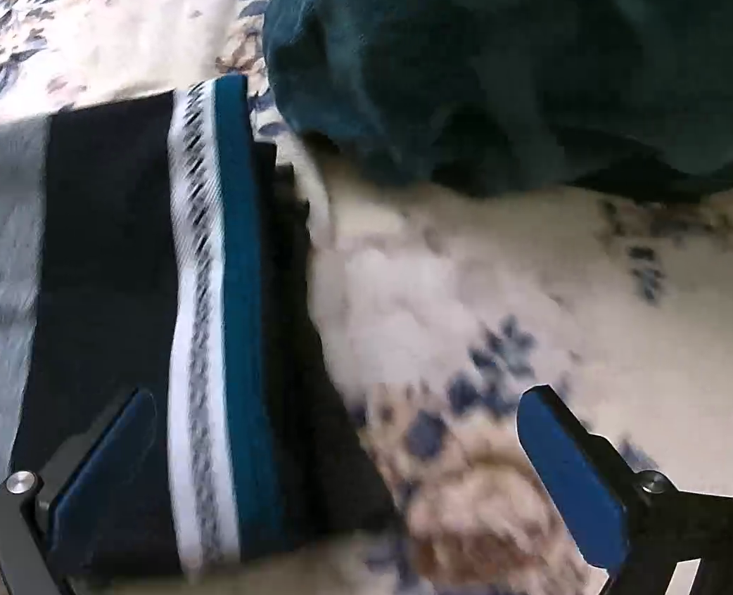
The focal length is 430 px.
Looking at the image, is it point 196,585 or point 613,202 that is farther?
point 613,202

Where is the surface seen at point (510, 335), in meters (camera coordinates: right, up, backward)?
(0.093, -0.026, -0.271)

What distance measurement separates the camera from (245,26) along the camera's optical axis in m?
0.332

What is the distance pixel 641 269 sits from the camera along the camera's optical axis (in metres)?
0.301

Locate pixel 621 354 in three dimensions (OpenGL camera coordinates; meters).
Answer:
(0.186, -0.044, -0.276)

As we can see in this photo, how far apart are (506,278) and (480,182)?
0.067 meters

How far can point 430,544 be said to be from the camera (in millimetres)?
218

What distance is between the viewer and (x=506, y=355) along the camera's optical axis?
26.6 centimetres

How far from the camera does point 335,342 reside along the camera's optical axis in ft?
0.849

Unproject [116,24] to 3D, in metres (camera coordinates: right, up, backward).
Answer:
(-0.254, 0.278, -0.326)

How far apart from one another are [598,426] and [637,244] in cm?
15.4

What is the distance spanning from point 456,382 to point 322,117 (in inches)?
7.29

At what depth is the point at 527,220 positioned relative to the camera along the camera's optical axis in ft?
0.984

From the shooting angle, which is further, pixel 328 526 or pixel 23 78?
pixel 23 78

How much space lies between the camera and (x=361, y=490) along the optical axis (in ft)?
0.750

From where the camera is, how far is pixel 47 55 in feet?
1.015

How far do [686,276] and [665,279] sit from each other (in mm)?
31

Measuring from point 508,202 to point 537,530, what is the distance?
0.735 feet

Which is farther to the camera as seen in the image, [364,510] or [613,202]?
[613,202]

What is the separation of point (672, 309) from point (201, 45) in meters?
0.466

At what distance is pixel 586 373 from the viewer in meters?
0.268
